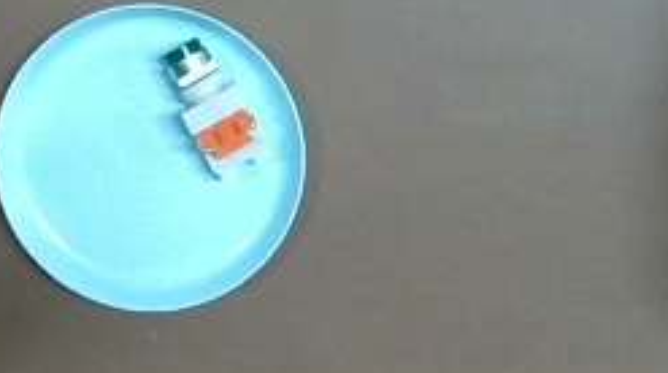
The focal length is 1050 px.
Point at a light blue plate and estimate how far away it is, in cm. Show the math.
Pixel: (114, 204)
Endpoints: (150, 4), (150, 309)
Apparent span = 309 − 4 = 305 px
Real span ≈ 18.3 cm
Depth = focal length × real span ÷ apparent span = 1050 × 18.3 ÷ 305 = 63.0 cm
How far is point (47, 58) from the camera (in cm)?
61.8
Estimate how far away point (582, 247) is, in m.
0.622
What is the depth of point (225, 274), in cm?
62.6
